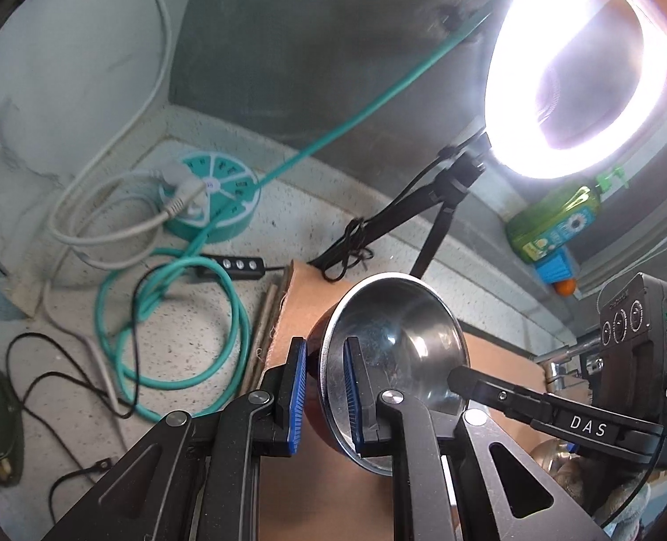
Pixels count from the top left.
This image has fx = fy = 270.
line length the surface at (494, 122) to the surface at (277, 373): 19 cm.
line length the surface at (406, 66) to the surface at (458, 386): 29 cm.
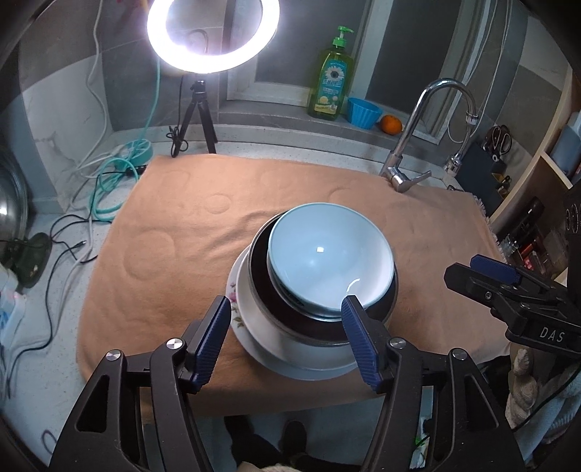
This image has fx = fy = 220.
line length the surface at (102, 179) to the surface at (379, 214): 63 cm.
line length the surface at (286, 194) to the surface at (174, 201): 20 cm.
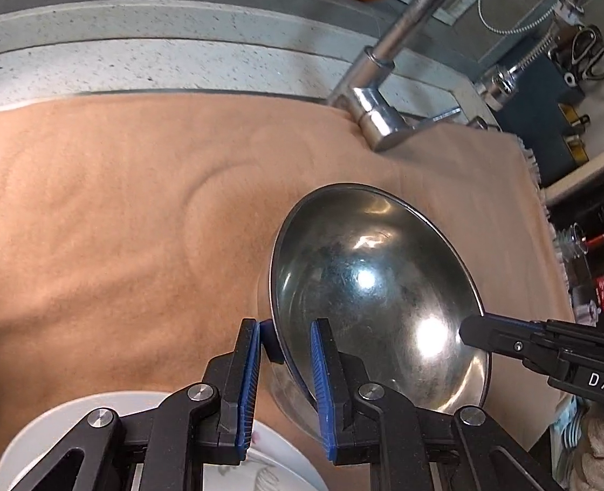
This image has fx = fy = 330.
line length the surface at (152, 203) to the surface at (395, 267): 16 cm.
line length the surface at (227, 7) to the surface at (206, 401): 39 cm.
